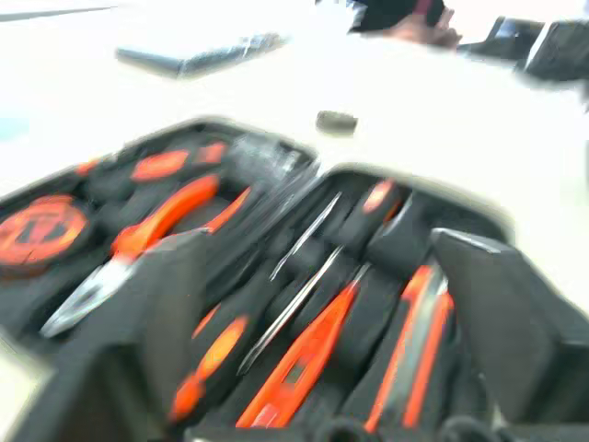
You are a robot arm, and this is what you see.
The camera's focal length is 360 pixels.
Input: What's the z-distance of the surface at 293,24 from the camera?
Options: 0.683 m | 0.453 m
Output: 0.683 m
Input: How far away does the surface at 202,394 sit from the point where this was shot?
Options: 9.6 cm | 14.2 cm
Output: 14.2 cm
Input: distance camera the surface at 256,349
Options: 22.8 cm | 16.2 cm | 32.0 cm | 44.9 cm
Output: 16.2 cm
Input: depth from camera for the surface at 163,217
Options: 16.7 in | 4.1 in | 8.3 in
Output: 8.3 in
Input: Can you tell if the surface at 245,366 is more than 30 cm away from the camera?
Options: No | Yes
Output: No
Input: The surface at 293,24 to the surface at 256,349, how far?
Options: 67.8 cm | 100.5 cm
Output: 67.8 cm
